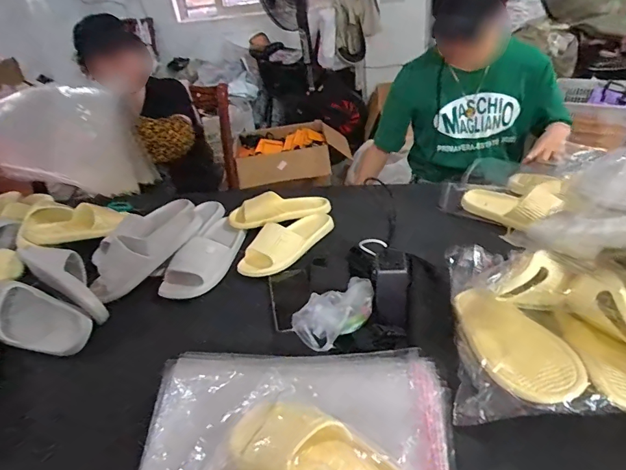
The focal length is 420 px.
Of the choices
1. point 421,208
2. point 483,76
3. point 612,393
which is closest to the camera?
point 612,393

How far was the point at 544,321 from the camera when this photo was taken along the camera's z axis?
658 mm

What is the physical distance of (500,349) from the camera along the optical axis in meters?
0.59

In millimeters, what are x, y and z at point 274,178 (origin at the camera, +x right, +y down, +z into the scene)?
(-260, -383, 2802)

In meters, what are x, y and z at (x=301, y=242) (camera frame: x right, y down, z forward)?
(-0.025, 0.016, 0.907)

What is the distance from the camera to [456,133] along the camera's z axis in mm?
1225

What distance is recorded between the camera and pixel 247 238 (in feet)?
3.14

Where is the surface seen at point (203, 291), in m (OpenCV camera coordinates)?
(-0.228, 0.117, 0.868)

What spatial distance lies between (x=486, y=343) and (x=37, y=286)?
792 millimetres

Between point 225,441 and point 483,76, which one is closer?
point 225,441

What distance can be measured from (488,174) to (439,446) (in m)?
0.78

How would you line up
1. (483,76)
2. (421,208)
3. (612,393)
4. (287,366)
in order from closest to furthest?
(612,393) → (287,366) → (421,208) → (483,76)

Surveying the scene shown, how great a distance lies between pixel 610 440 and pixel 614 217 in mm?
295

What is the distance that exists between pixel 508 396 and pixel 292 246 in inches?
19.78

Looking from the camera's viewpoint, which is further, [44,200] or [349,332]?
[44,200]

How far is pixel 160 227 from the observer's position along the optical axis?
964 mm

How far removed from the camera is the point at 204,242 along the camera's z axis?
2.943 feet

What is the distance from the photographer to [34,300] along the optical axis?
2.640 ft

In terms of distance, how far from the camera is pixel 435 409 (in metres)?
0.54

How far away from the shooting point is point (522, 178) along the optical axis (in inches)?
41.99

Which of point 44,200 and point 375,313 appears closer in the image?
point 375,313

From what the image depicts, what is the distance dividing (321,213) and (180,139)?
555mm

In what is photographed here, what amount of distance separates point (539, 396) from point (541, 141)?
0.80 metres
